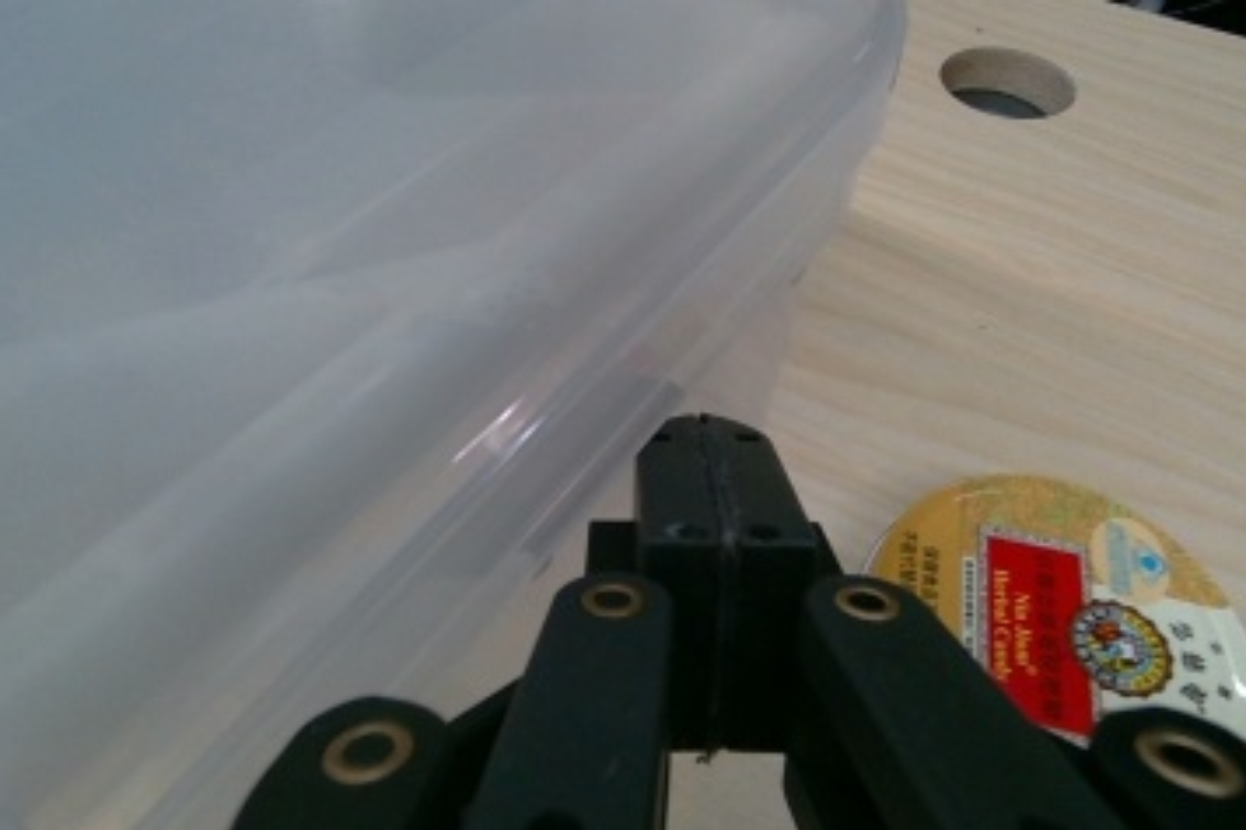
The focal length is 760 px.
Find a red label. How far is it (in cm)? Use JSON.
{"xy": [1034, 572], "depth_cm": 15.0}
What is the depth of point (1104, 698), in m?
0.136
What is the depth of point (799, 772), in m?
0.074
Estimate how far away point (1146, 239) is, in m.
0.238
